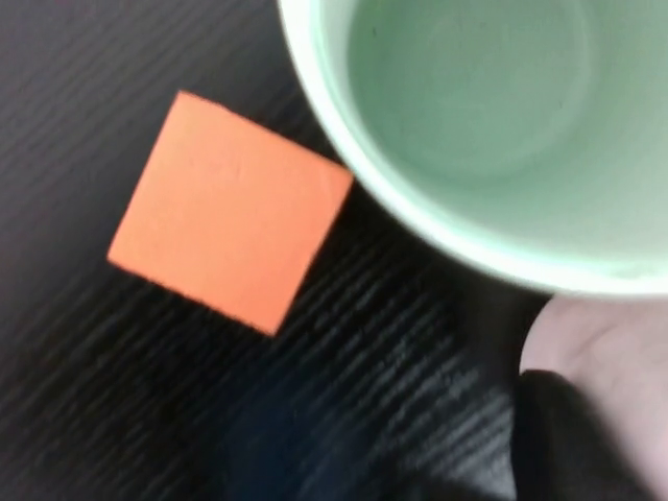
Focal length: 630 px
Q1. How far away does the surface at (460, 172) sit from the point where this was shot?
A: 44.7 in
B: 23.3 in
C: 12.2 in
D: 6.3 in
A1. D: 6.3 in

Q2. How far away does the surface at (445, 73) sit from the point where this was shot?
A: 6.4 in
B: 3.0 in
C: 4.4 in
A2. A: 6.4 in

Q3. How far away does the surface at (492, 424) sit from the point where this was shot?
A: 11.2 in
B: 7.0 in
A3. B: 7.0 in

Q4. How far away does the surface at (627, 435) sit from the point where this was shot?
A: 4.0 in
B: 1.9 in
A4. A: 4.0 in

